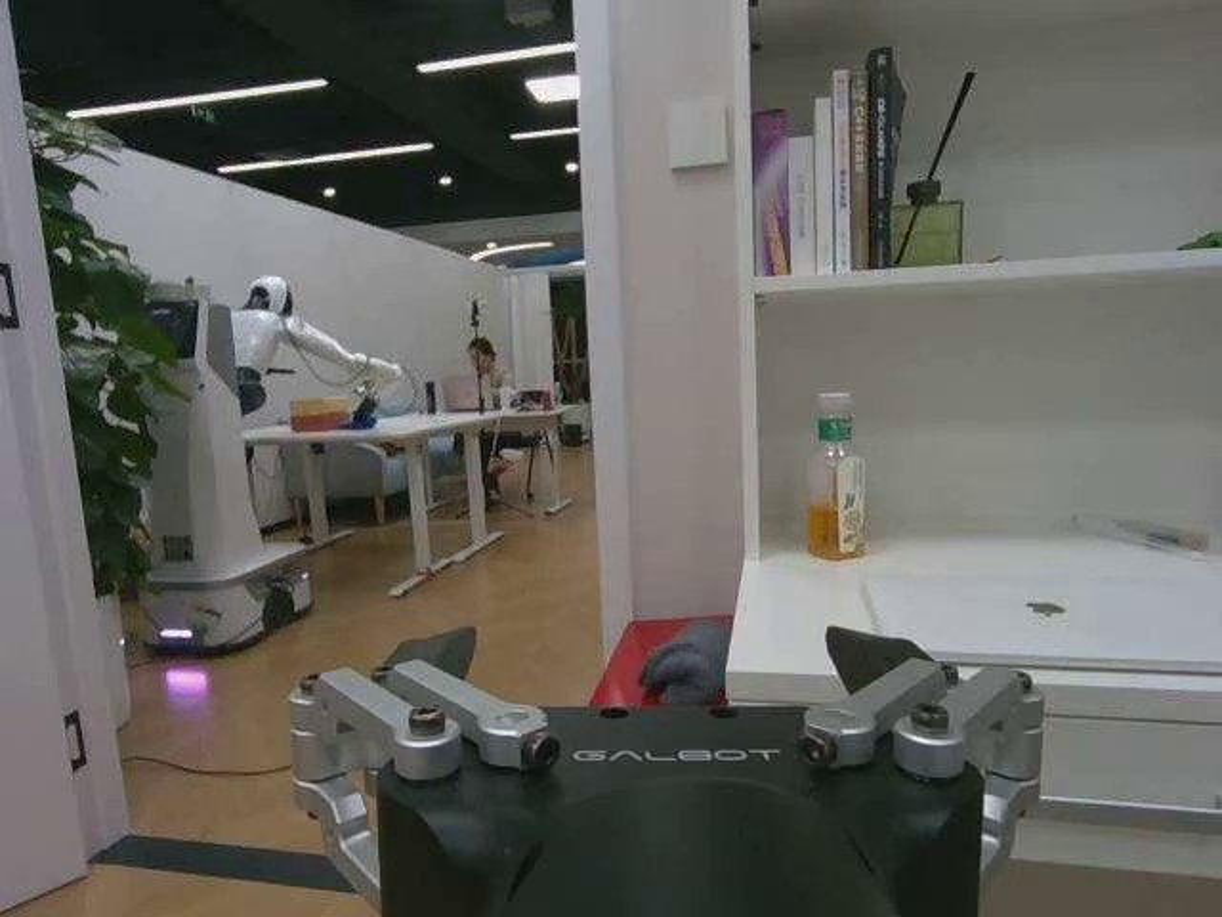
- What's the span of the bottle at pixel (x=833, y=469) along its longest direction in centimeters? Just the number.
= 19.9
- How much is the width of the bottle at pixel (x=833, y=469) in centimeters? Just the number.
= 6.3
